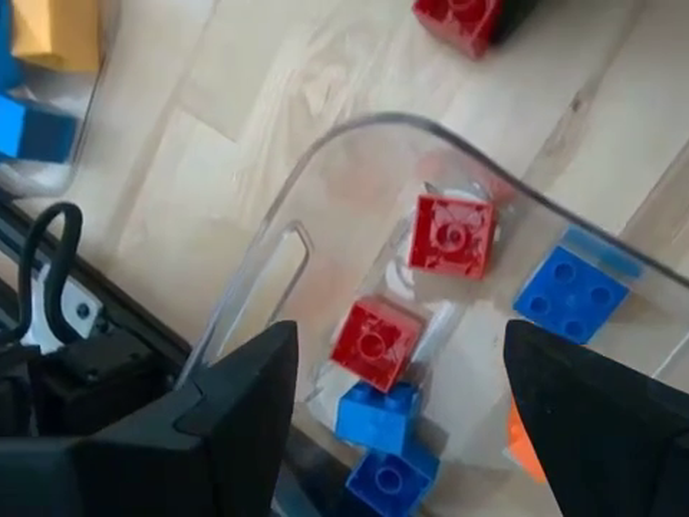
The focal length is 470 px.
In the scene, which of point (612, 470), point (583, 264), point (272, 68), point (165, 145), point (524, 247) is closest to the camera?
point (612, 470)

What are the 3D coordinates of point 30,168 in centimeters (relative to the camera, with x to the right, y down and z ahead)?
(-19.8, -5.7, 29.6)

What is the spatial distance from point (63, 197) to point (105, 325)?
119 mm

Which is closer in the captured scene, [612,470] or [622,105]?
[612,470]

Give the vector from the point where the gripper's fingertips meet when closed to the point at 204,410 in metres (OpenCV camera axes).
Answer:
(-0.032, 0.001, -0.045)

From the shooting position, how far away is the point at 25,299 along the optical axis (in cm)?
27.5

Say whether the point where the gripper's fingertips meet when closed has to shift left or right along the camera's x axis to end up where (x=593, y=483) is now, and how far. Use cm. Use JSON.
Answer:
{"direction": "right", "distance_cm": 2.6}

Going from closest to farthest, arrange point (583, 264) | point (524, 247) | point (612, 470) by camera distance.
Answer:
point (612, 470), point (583, 264), point (524, 247)

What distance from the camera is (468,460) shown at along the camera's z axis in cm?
22.6

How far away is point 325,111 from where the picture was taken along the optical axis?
0.239 meters

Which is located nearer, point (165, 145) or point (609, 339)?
point (609, 339)

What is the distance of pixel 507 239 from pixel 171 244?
192 mm

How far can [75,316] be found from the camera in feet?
0.906

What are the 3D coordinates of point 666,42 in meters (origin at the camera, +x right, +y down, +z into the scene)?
(0.130, -0.087, 0.183)

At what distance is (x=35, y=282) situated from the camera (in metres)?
0.285

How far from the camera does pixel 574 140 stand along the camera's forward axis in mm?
198

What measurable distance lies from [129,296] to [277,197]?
0.402ft

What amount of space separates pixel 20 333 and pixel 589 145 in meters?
0.257

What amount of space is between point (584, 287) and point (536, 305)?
0.063ft

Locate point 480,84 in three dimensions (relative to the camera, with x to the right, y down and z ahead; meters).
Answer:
(0.062, -0.079, 0.210)

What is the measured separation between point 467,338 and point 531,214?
0.065 metres

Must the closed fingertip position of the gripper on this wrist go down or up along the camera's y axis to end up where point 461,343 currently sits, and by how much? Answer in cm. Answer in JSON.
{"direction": "down", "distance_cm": 2.1}

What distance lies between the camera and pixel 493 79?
0.208 meters

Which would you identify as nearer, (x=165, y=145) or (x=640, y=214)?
(x=640, y=214)

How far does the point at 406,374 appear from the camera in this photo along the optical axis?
23.3cm

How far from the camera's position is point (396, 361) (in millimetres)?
213

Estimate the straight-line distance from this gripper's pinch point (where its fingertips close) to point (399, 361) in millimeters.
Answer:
102
